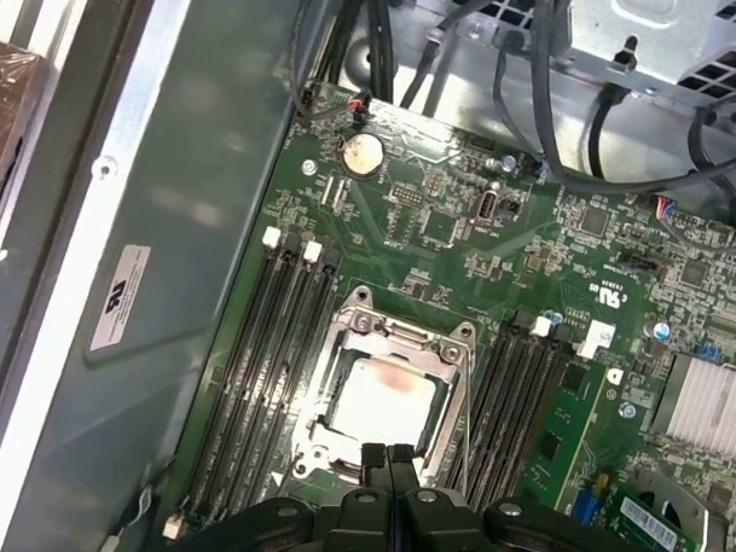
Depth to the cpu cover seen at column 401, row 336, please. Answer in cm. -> 23.8cm.
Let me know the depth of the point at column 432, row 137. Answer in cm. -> 24.4cm.
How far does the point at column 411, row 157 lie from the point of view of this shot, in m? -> 0.244m.
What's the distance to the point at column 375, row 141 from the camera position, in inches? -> 9.4in.
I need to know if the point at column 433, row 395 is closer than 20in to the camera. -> Yes.
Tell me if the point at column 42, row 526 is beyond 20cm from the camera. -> No.
